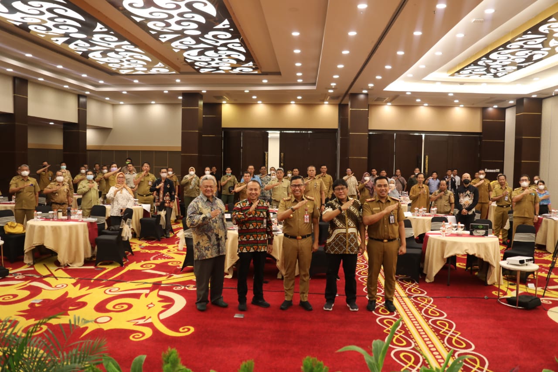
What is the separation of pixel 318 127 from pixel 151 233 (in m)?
9.75

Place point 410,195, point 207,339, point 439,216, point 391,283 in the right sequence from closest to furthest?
point 207,339, point 391,283, point 439,216, point 410,195

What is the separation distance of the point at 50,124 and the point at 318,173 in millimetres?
12528

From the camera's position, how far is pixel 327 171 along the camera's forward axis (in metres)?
17.4

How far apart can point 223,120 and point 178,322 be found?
13582 millimetres

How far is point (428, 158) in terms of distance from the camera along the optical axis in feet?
56.3

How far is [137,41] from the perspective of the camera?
30.4 feet

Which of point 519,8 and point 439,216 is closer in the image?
point 519,8

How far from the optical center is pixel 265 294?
5.46 metres

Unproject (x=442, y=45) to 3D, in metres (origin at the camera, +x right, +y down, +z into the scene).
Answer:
(3.88, -3.34, 9.31)

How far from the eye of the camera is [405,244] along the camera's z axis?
15.7 feet

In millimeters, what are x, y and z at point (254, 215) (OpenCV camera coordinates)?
(-298, 359, 4738)

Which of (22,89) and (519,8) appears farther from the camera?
(22,89)

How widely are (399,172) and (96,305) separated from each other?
11824 mm

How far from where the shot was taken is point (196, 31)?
28.4ft

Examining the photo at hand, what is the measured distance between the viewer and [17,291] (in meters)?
5.46

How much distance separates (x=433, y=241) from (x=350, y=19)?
4020 millimetres

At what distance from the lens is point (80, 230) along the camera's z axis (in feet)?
22.6

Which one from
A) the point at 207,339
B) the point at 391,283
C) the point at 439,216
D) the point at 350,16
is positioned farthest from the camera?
the point at 439,216

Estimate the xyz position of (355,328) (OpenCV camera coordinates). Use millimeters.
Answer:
(837, 1569, 4309)

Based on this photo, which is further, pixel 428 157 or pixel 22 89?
pixel 428 157

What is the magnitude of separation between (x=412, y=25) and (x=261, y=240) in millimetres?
4953

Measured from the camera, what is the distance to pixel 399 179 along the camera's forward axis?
47.8ft
